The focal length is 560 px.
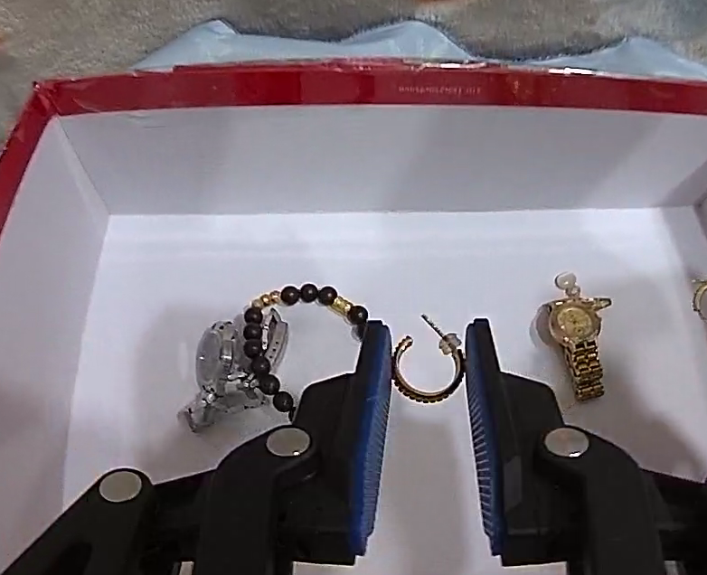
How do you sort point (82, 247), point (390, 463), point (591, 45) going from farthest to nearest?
point (591, 45) → point (82, 247) → point (390, 463)

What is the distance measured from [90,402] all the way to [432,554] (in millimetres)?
152

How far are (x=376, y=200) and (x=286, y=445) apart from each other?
182 mm

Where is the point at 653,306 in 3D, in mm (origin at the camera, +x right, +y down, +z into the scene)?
(141, 13, 238)

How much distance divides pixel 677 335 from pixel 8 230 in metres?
0.287

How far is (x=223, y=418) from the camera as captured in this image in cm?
21.9

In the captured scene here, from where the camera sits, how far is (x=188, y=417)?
216 millimetres

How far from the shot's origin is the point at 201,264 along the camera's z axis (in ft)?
0.823

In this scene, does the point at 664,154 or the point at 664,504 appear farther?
the point at 664,154

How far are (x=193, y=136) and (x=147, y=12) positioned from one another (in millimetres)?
85

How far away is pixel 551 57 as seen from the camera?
0.900 feet

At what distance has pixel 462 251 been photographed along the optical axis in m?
0.254

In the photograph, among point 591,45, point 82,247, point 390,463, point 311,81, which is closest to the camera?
point 311,81

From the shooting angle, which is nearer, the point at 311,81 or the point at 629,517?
the point at 629,517

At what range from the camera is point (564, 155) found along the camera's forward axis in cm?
22.4

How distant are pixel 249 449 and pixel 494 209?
8.06 inches

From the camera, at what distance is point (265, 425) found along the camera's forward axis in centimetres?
21.7

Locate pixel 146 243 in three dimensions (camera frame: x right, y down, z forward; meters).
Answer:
(-0.100, -0.018, 0.256)

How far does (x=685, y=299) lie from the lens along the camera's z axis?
239mm

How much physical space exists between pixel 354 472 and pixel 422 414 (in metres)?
0.143

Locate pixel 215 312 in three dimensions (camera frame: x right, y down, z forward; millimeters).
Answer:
(-61, 12, 241)

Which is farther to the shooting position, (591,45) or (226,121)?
(591,45)

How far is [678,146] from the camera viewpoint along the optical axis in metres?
0.218
